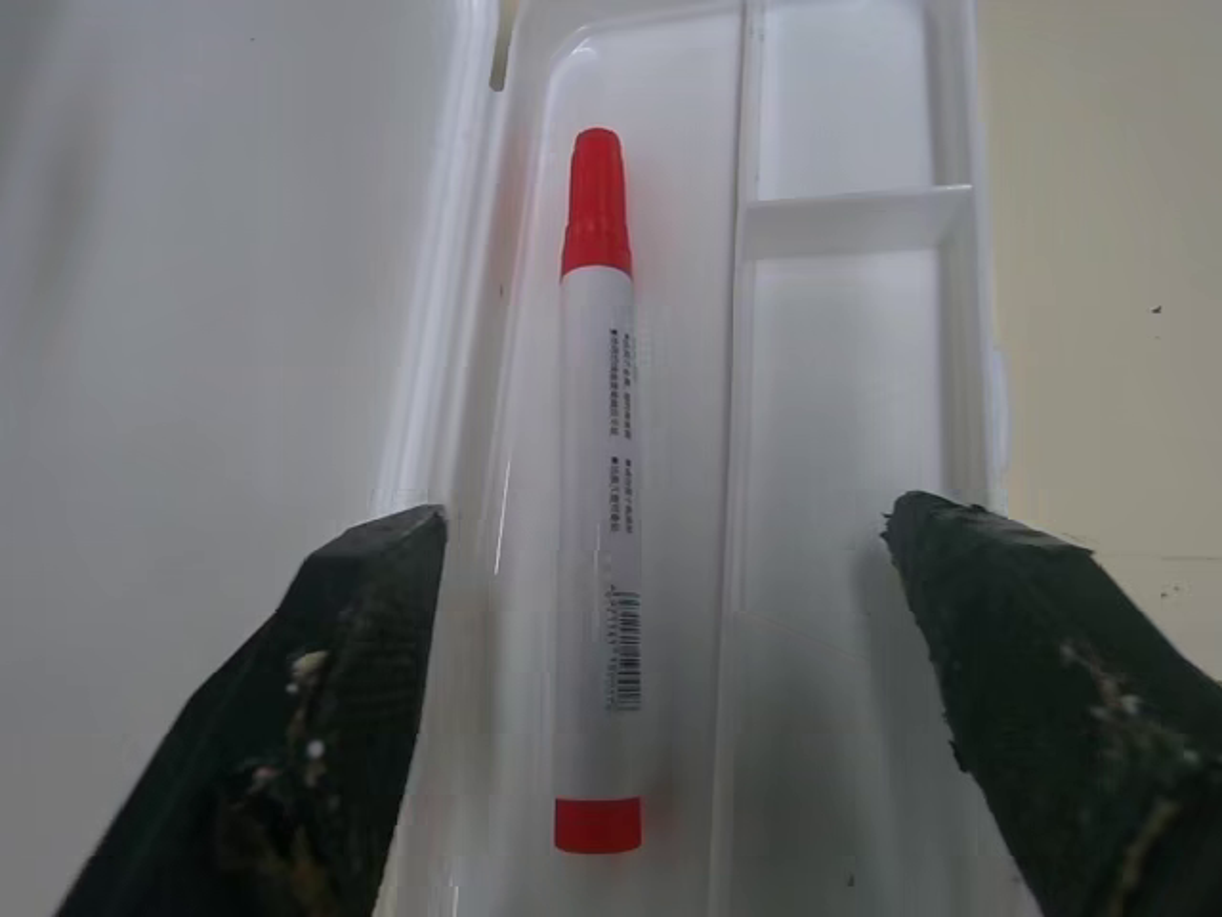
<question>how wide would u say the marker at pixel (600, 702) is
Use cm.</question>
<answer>1.3 centimetres</answer>
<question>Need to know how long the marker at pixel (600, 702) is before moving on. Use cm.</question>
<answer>13.4 centimetres</answer>
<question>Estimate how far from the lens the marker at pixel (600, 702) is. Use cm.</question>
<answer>12.3 centimetres</answer>
